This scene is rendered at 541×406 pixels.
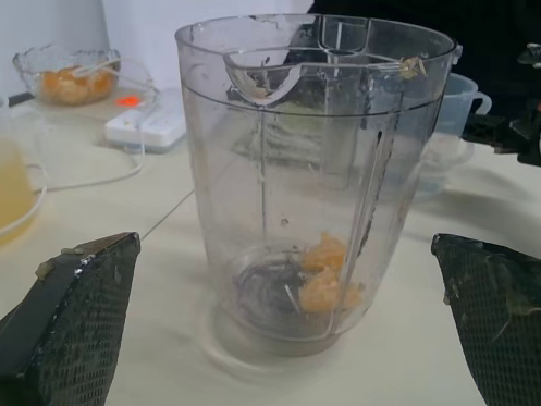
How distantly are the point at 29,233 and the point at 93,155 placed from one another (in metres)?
0.15

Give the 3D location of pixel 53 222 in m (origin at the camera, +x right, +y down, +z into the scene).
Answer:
(-0.193, 0.017, 0.371)

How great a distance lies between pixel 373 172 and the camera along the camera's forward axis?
7.02 inches

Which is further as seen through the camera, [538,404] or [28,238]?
[28,238]

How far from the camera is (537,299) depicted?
68 mm

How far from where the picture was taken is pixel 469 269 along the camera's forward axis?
0.09 meters

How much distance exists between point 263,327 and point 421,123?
5.28 inches

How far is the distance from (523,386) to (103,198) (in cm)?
39.4

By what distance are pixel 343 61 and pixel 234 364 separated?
0.19m

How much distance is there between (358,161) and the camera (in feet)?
0.56

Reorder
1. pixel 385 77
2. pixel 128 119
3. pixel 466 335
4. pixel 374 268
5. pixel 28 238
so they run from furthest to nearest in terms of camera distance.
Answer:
pixel 128 119, pixel 28 238, pixel 374 268, pixel 385 77, pixel 466 335

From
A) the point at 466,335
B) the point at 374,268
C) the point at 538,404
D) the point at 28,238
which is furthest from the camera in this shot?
the point at 28,238

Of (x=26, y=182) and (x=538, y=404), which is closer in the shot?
(x=538, y=404)

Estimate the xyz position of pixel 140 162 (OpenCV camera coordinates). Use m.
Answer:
(-0.145, -0.045, 0.474)

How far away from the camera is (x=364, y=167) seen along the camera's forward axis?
0.571ft

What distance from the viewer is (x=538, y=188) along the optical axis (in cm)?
47.4

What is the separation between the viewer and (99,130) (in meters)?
0.55

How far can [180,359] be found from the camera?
255 millimetres

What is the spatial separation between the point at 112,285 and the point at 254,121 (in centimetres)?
10.0

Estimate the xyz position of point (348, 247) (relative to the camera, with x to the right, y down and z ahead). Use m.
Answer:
(0.036, 0.021, 0.204)

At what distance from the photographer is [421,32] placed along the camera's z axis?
0.22m

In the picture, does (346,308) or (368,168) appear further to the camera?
(346,308)

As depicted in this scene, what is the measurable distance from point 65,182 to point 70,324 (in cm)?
41.0
